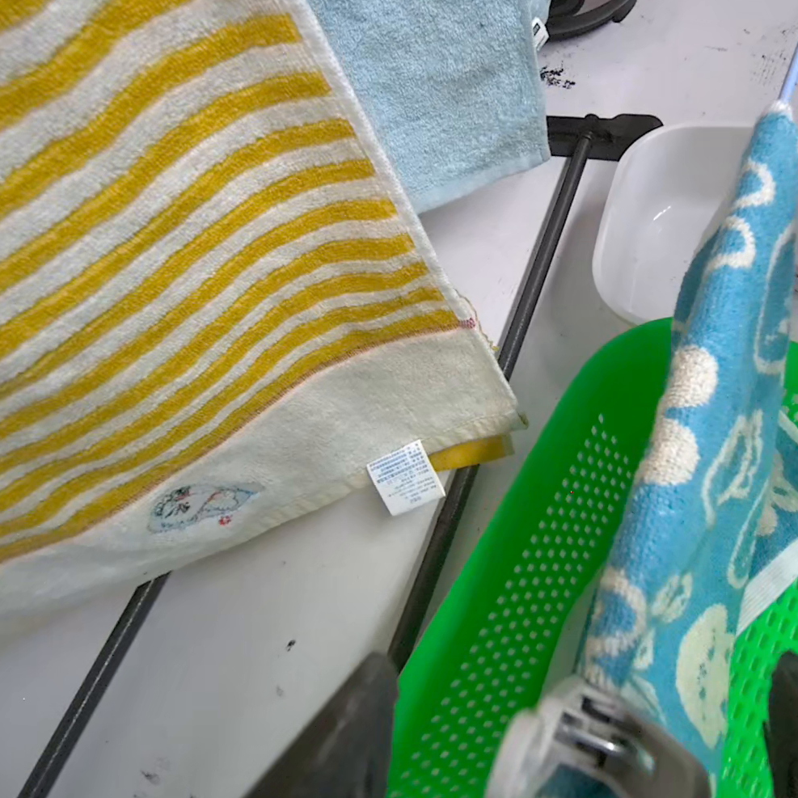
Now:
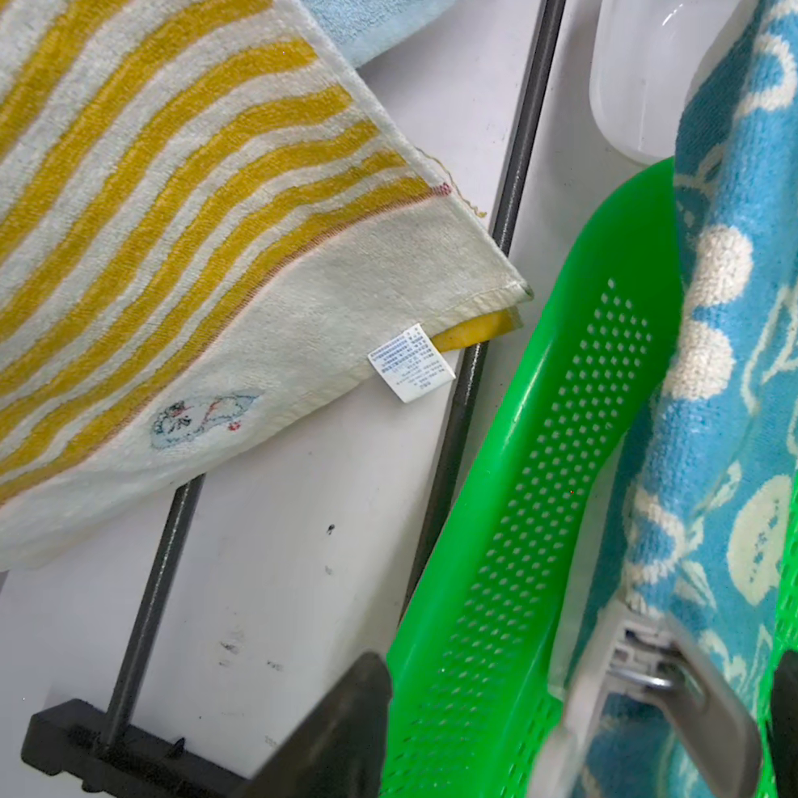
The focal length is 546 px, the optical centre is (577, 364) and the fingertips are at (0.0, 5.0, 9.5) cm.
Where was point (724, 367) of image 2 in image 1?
[690, 460]
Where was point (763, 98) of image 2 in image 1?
[730, 258]
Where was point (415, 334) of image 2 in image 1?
[415, 449]
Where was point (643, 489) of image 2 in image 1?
[611, 567]
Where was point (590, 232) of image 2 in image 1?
[585, 372]
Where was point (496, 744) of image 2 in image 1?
out of view
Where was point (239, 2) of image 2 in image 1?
[350, 169]
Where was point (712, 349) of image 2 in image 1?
[681, 443]
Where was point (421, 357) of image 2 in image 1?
[416, 472]
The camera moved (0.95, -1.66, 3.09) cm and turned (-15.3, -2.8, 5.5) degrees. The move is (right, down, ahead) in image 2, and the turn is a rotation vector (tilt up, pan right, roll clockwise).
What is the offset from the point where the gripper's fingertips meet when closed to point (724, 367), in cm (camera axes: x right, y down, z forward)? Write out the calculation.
Same point in image 1: (690, 460)
Lens distortion: small, but non-square pixels can throw off triangulation
Depth by eye: about 10.5 cm
Right of the camera = (x - centre x) * depth / focal length = (724 - 577) * 10.5 / 546 = 2.8 cm
Down from the camera = (y - centre y) * depth / focal length = (367 - 364) * 10.5 / 546 = 0.1 cm
From the fingertips = (right, down, depth) - fingertips = (2.8, 0.1, 10.5) - (0.0, 5.0, 9.5) = (2.8, -4.9, 1.0) cm
Between the fingers? no
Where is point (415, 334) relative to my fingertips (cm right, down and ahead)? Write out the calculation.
Same point in image 1: (415, 449)
Lens distortion: small
Without the rotation = (415, 449) rotated by (15.3, 2.8, -5.5) degrees = (447, 316)
Shift in x = 447 - 415 = 32 px
Pixels from centre = 447 - 577 = -130 px
Depth = (focal length * move right - pixels from centre * move ahead) / shift = (546 * 0.95 - (-130) * 3.09) / 32 = (518.7 - (-401.7)) / 32 = 920.4 / 32 = 28.8 cm
Right of the camera = (x - centre x) * depth / focal length = (415 - 577) * 28.8 / 546 = -8.5 cm
Down from the camera = (y - centre y) * depth / focal length = (334 - 364) * 28.8 / 546 = -1.6 cm
From the fingertips = (right, down, depth) - fingertips = (-8.5, -1.6, 28.8) - (0.0, 5.0, 9.5) = (-8.5, -6.6, 19.3) cm
Between the fingers? no
